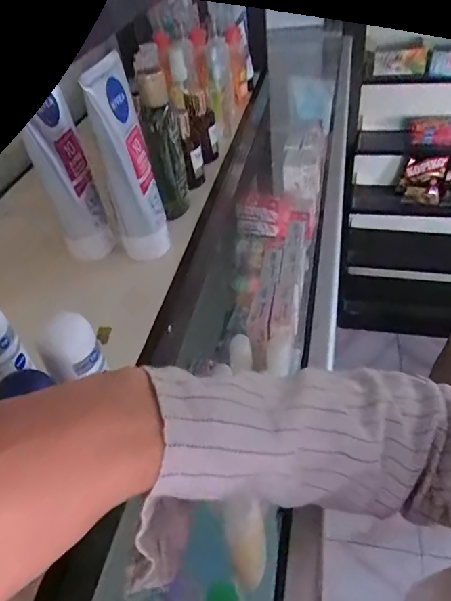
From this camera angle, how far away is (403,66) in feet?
3.885

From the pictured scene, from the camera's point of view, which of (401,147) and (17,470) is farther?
(401,147)

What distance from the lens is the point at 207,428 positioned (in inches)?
7.06

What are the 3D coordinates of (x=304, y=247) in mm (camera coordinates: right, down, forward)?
(135, -91, 791)

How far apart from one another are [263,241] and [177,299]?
58.5 cm

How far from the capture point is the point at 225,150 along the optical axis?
25.00 inches

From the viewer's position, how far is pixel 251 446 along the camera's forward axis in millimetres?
188

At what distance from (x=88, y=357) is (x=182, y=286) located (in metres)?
0.165

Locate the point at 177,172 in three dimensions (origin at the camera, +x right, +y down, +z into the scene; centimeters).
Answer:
(-5.2, -13.8, 50.0)

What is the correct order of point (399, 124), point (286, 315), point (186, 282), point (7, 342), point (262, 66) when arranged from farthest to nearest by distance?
point (399, 124) > point (262, 66) > point (286, 315) > point (186, 282) > point (7, 342)

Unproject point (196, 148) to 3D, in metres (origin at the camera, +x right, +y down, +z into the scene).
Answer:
(-0.034, -0.182, 0.554)

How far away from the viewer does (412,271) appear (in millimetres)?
1790

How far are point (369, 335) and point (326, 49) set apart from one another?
3.551 feet

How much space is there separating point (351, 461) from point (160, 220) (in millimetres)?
300

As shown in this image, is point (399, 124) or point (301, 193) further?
point (399, 124)

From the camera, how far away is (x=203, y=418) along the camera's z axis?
0.180m

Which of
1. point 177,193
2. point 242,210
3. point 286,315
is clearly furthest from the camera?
point 242,210

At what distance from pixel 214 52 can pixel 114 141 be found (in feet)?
0.939

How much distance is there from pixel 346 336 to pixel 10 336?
5.595 feet

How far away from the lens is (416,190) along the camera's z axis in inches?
58.50

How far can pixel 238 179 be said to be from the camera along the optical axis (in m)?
0.947

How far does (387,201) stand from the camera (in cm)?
151.7

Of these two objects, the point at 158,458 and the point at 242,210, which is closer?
the point at 158,458
